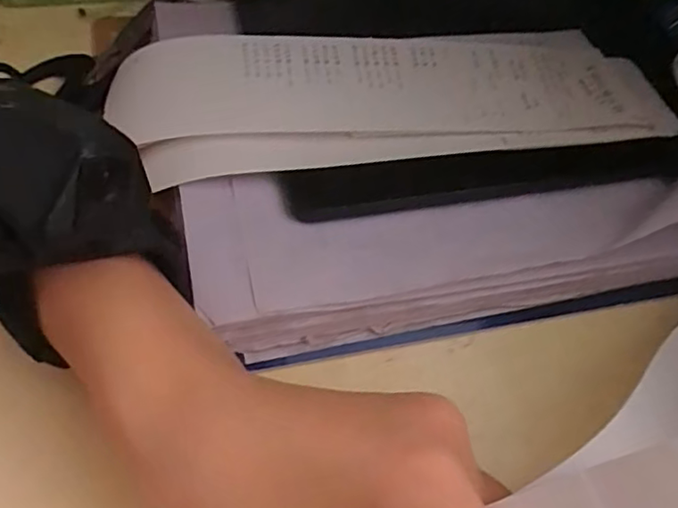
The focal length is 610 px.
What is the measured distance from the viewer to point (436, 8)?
1.149 ft

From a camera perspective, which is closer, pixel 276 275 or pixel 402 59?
pixel 276 275

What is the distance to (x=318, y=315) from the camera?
22.2cm

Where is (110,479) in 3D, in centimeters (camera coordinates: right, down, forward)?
(-7.4, 7.3, 19.6)

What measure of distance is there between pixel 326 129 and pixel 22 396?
0.154m

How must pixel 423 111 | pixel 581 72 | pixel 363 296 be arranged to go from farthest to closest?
pixel 581 72 → pixel 423 111 → pixel 363 296

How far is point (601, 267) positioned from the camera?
0.248 meters

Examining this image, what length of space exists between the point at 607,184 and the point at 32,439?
0.252m

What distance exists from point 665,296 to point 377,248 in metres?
0.131

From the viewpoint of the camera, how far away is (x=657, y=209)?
255mm

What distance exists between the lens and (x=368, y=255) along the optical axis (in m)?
0.236

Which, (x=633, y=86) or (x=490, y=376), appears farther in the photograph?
(x=633, y=86)

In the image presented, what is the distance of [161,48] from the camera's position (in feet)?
0.892

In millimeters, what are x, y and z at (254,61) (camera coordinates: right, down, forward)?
(-37, -85, 267)

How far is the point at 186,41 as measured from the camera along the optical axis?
0.268m

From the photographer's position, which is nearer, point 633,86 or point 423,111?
point 423,111

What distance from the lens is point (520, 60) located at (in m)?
0.298

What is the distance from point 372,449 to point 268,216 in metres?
0.120

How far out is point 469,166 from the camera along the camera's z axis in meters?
0.263

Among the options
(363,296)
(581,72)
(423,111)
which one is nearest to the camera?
(363,296)

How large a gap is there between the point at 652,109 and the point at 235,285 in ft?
0.712

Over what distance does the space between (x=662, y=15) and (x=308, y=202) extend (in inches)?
9.89

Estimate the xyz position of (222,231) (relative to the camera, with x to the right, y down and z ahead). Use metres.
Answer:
(-0.045, -0.009, 0.236)
